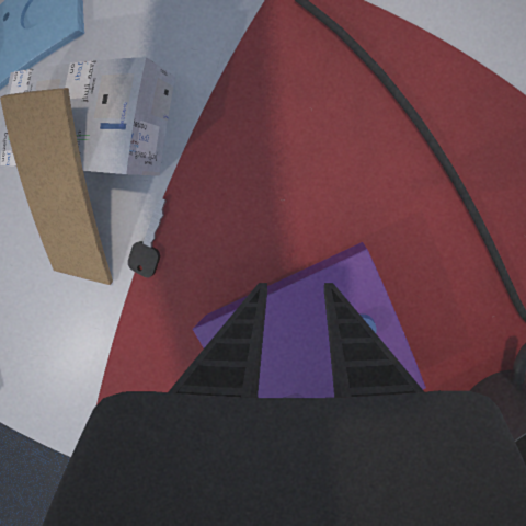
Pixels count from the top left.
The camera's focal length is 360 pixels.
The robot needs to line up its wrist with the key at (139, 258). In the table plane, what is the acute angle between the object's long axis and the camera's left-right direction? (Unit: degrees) approx. 66°
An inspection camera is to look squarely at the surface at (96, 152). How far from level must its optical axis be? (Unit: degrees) approx. 90°
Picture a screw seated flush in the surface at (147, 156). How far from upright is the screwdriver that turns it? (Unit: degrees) approx. 90°
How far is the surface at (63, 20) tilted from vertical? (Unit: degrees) approx. 90°
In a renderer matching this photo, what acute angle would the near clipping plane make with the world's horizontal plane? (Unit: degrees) approx. 15°
